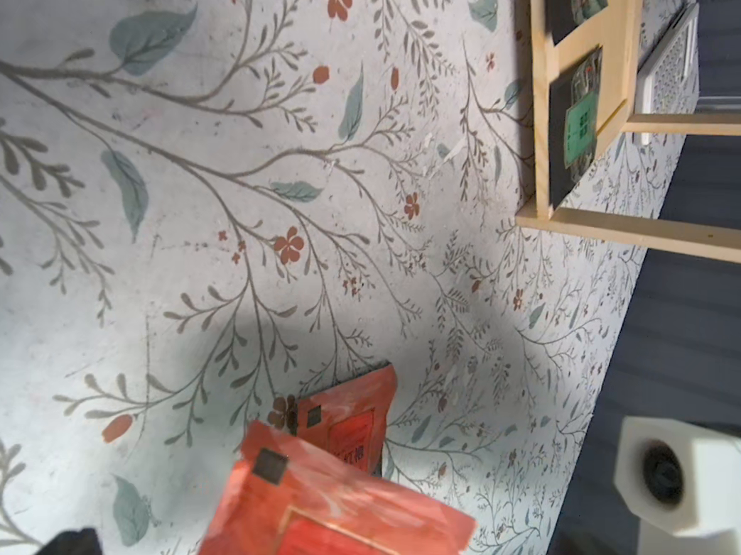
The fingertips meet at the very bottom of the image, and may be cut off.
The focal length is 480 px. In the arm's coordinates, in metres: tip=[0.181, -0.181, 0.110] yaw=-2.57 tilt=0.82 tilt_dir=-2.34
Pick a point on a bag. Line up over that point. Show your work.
Bag: pixel (328, 551)
Where the gripper would land: (108, 382)
Offset right in the picture ≈ 0.033 m
Offset up in the picture ≈ -0.044 m
Picture right, in the arm's axes = (cos(yaw), sin(yaw)) = (cos(-2.57), sin(-2.57)) = (-0.841, -0.541)
Picture up, in the arm's axes = (-sin(yaw), cos(yaw)) = (0.541, -0.841)
Move = offset right * picture right + offset up * picture up = 0.033 * (-0.841, -0.541) + (-0.044) * (0.541, -0.841) = (-0.052, 0.019) m
Target = tip + move = (0.181, -0.181) + (-0.052, 0.019) = (0.129, -0.162) m
Distance to move = sqrt((-0.052)^2 + 0.019^2) = 0.055 m
Lined up already (within 0.02 m)? 0.055 >= 0.02, so no
